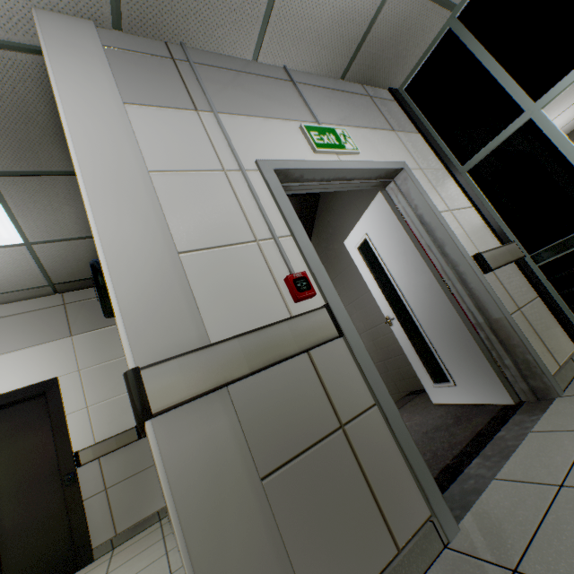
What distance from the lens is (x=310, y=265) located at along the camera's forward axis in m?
1.60

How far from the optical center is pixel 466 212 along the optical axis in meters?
2.73

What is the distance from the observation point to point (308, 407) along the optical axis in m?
1.26

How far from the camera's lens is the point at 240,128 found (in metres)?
1.92

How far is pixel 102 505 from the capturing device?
338 centimetres

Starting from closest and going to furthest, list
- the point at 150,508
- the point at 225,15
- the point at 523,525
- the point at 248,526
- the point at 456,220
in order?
1. the point at 248,526
2. the point at 523,525
3. the point at 225,15
4. the point at 456,220
5. the point at 150,508

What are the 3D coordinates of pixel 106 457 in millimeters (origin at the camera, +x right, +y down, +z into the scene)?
(-2253, 2130, 3578)

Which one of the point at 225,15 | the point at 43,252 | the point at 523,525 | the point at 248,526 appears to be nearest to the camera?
the point at 248,526

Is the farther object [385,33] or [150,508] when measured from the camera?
[150,508]

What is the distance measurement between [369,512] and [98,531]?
3755 mm

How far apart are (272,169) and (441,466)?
7.15 ft

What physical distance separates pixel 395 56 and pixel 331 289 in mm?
2844

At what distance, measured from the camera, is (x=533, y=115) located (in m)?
2.44

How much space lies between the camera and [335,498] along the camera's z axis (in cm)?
114

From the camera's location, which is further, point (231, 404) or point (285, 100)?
point (285, 100)

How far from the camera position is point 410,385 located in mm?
4039

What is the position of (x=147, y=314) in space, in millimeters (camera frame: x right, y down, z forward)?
(-552, 108, 1137)

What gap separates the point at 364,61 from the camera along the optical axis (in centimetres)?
282

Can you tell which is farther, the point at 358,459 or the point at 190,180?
the point at 190,180

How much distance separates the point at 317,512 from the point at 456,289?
79.1 inches

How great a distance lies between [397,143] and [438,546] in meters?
2.98

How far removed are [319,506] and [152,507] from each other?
3.56m

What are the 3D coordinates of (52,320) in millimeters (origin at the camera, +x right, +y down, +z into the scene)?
(-3254, 467, 3982)
